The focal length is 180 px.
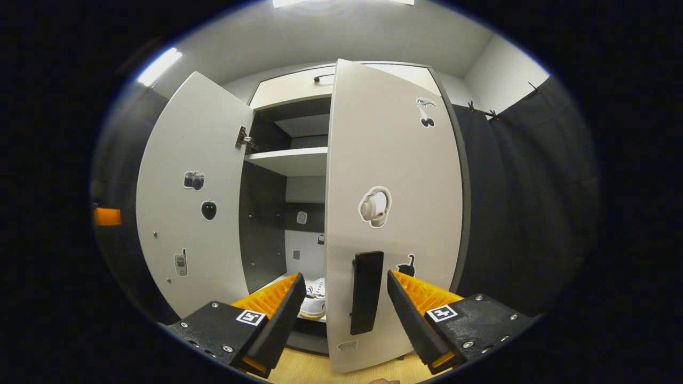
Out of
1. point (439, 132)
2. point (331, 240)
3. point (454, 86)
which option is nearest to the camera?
point (331, 240)

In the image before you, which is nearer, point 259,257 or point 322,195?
point 259,257

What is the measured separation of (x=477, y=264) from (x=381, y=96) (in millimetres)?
939

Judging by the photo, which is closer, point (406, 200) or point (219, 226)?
point (406, 200)

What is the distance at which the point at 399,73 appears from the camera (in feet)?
1.029

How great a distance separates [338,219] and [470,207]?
9.90 inches

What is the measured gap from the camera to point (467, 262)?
627mm

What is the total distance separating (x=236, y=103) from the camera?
11.41 inches

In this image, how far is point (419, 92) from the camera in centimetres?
25.9

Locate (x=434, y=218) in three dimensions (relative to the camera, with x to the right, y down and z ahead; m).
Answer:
(0.148, 0.040, 0.244)

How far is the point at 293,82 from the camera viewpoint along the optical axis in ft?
1.188

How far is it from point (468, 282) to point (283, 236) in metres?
0.954

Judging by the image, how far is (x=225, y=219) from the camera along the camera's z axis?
0.311m

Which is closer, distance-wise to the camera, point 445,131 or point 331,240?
point 331,240

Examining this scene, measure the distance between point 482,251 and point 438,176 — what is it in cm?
75.6

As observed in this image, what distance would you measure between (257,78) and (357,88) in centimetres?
232.6

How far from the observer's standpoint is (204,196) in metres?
0.244

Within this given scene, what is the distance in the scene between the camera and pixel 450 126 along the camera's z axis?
272mm

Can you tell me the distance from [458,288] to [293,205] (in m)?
0.943

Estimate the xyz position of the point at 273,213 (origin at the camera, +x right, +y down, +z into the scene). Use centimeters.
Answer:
(-23.9, 6.6, 55.6)

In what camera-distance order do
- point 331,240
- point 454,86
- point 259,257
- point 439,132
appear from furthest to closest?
point 454,86
point 259,257
point 439,132
point 331,240

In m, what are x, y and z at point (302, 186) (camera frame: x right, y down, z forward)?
(-0.154, -0.041, 0.654)

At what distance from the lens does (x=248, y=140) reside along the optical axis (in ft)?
1.195
